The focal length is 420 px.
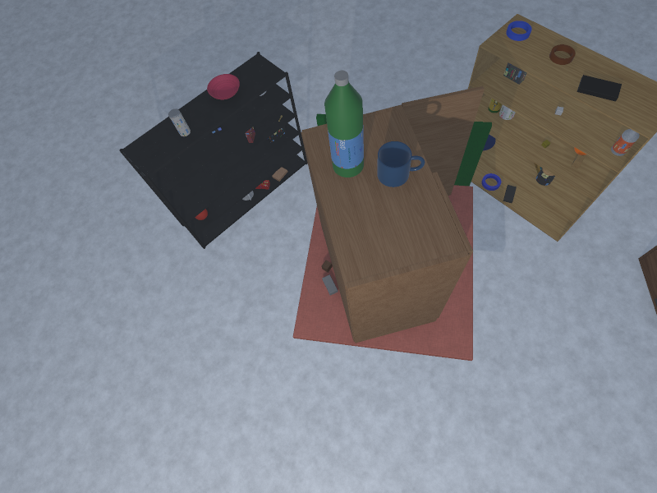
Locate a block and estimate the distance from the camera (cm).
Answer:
(329, 285), 161.7 cm

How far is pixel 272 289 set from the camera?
2419 millimetres

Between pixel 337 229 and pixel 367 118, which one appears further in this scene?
pixel 367 118

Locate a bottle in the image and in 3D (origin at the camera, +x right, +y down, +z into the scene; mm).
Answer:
(345, 126), at (39, -277, 972)

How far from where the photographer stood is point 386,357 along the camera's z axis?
2197 millimetres

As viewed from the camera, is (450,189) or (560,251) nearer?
(450,189)

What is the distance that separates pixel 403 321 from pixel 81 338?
6.373 ft

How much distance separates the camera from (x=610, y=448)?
6.329ft

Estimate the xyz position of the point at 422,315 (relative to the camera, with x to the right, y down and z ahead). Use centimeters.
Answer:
(31.8, 23.2, 141.6)

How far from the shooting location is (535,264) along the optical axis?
234.4 centimetres

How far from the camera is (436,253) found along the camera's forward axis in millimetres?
1031

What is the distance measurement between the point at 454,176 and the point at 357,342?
2.436 ft

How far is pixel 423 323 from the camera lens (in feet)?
5.000

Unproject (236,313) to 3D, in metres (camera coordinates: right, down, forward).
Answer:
(-0.519, 0.379, 2.376)

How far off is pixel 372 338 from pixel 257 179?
141.0 centimetres

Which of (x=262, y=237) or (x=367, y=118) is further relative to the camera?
(x=262, y=237)

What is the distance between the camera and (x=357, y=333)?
4.642 feet

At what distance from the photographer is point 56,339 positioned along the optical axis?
2.404 m

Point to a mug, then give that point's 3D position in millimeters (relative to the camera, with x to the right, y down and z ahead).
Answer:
(396, 158), at (185, -239, 1148)

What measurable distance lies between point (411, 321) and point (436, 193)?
0.536 meters
